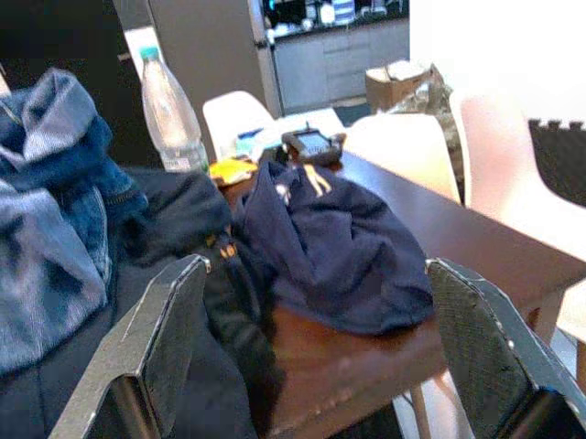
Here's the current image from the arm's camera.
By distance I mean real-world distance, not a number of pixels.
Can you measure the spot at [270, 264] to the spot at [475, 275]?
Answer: It comes to 13.1 inches.
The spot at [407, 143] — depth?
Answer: The camera is 32.6 inches from the spot at [407, 143].
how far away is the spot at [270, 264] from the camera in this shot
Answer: It's roughly 16.5 inches from the lens.
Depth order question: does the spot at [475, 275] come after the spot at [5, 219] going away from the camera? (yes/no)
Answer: No
